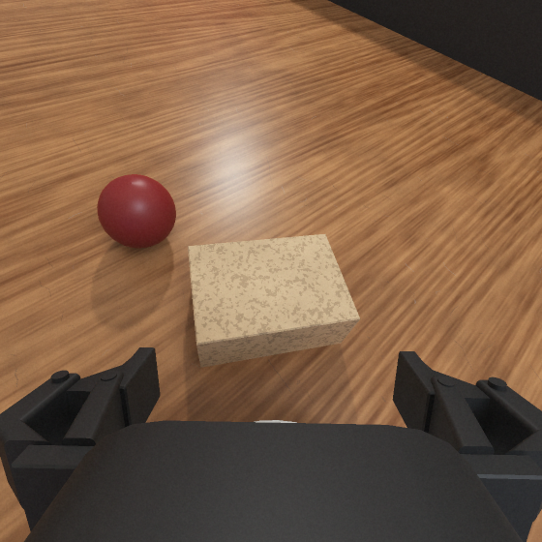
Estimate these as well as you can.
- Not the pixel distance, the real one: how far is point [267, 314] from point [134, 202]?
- 0.122 m
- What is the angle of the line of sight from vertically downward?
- 35°
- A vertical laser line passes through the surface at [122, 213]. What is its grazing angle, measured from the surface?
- 42°
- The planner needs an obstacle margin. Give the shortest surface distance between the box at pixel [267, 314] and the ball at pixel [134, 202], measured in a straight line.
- 0.033 m
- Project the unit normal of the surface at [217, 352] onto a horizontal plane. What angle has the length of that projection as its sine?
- 90°
